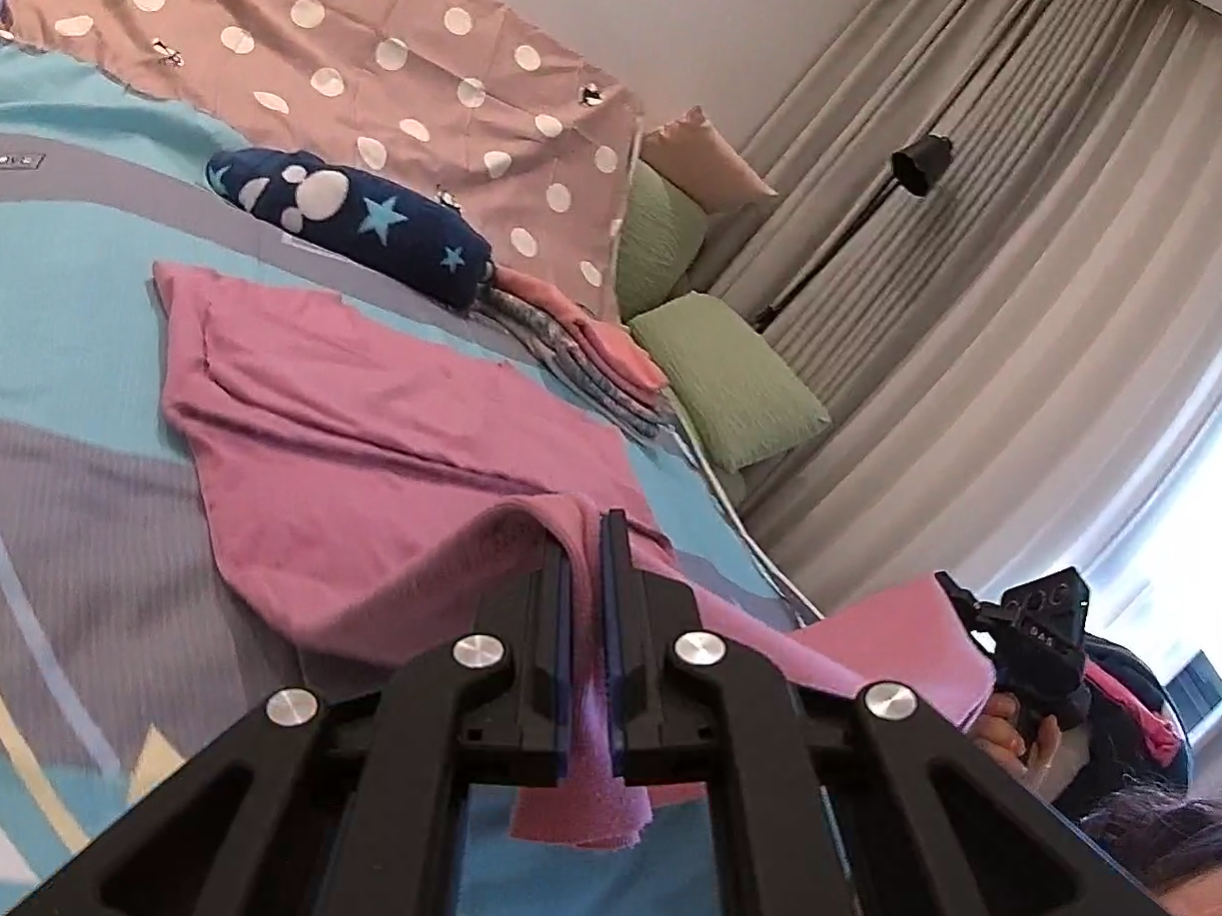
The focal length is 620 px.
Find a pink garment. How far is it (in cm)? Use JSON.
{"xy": [611, 349], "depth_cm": 72.2}
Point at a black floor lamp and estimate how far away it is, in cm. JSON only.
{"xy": [916, 168], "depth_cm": 123.2}
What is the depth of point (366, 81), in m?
1.032
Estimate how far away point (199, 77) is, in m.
0.703
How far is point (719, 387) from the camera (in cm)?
138.6
